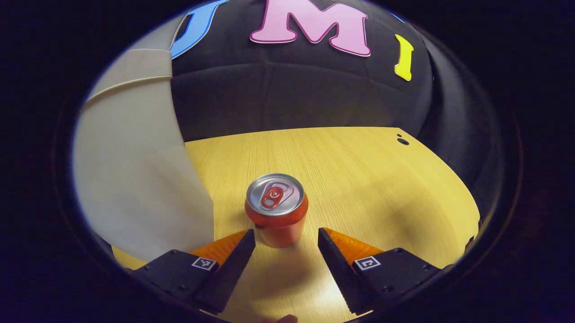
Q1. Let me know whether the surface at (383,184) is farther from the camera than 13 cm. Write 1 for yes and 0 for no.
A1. 1

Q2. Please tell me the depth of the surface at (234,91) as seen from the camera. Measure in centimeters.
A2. About 31.6 cm.

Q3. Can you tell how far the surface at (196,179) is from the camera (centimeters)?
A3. 18.5 cm.

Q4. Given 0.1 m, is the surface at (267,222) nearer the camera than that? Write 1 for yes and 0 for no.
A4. 0

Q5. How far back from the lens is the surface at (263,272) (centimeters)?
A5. 14.4 cm, roughly.

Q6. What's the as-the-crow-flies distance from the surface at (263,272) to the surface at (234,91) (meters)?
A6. ~0.440 m

